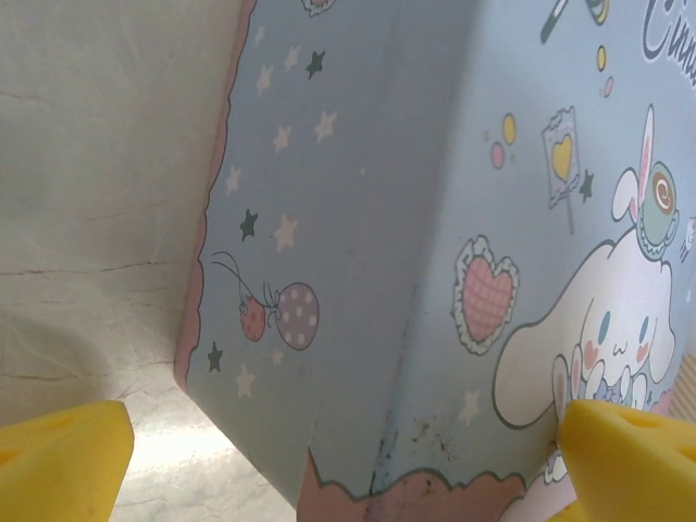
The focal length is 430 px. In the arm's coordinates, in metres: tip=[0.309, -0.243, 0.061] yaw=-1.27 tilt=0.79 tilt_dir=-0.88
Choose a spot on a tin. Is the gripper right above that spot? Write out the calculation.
Tin: pixel (435, 272)
Going straight down, the gripper lands at: (345, 424)
Error right in the picture ≈ -0.012 m (measured in the arm's xy plane; from this camera angle, the point appears right of the landing spot)
Error up in the picture ≈ 0.039 m
Picture right, in the arm's axes = (cos(yaw), sin(yaw)) = (cos(-1.27), sin(-1.27)) = (0.296, -0.955)
Picture up, in the arm's axes = (-sin(yaw), cos(yaw)) = (0.955, 0.296)
Move = error right × picture right + error up × picture up = -0.012 × (0.296, -0.955) + 0.039 × (0.955, 0.296) = (0.034, 0.023) m
New position = tip + move = (0.309, -0.243) + (0.034, 0.023) = (0.343, -0.220) m
Distance to move = √(0.034² + 0.023²) = 0.041 m
Lined up (within 0.02 m)? 0.041 ≥ 0.02, so no
